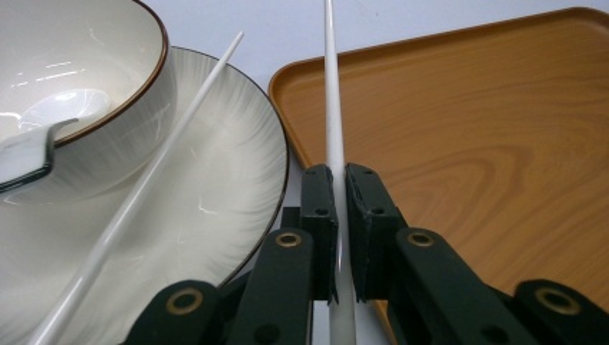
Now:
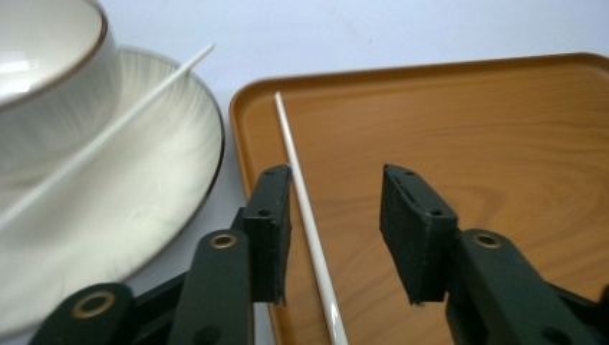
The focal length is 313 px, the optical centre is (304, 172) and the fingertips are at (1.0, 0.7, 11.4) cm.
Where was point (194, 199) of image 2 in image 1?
[266, 187]
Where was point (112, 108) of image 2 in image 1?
[172, 107]
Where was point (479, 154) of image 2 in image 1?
[501, 115]
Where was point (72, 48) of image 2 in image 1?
[127, 60]
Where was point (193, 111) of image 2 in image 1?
[239, 101]
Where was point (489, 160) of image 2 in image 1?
[511, 119]
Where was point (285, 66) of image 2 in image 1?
[306, 46]
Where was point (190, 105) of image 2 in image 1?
[233, 94]
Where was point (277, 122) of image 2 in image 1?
[315, 103]
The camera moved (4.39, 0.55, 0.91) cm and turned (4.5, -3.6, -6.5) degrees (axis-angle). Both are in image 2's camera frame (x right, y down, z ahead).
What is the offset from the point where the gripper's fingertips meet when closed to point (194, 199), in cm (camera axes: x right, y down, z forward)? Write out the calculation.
Match in image 1: (266, 187)
Lens distortion: small
Without the rotation = (266, 187) rotated by (-4.5, 3.6, 6.5) degrees = (283, 208)
Disparity in x = 283 - 194 = 89 px
Pixels from centre = 283 - 304 = -21 px
Depth = (focal length · move right - pixels from centre · move ahead) / disparity = (313 · 4.39 - (-21) · 0.91) / 89 = (1374.07 - (-19.11)) / 89 = 1393.18 / 89 = 15.7 cm
Right of the camera = (x - centre x) · depth / focal length = (194 - 304) · 15.7 / 313 = -5.5 cm
Down from the camera = (y - centre y) · depth / focal length = (199 - 172) · 15.7 / 313 = 1.4 cm
Offset = (right, down, depth) - fingertips = (-5.5, 1.4, 15.7) - (1.0, 0.7, 11.4) = (-6.5, 0.7, 4.3) cm
Between the fingers? no
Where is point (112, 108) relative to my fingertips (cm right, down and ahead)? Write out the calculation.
Match in image 1: (172, 107)
Lens distortion: small
Without the rotation = (172, 107) rotated by (-4.5, 3.6, 6.5) degrees = (203, 121)
Disparity in x = 203 - 112 = 91 px
Pixels from centre = 203 - 304 = -101 px
Depth = (focal length · move right - pixels from centre · move ahead) / disparity = (313 · 4.39 - (-101) · 0.91) / 91 = (1374.07 - (-91.91)) / 91 = 1465.98 / 91 = 16.1 cm
Right of the camera = (x - centre x) · depth / focal length = (112 - 304) · 16.1 / 313 = -9.9 cm
Down from the camera = (y - centre y) · depth / focal length = (108 - 172) · 16.1 / 313 = -3.3 cm
Offset = (right, down, depth) - fingertips = (-9.9, -3.3, 16.1) - (1.0, 0.7, 11.4) = (-10.9, -4.0, 4.7) cm
Between the fingers? no
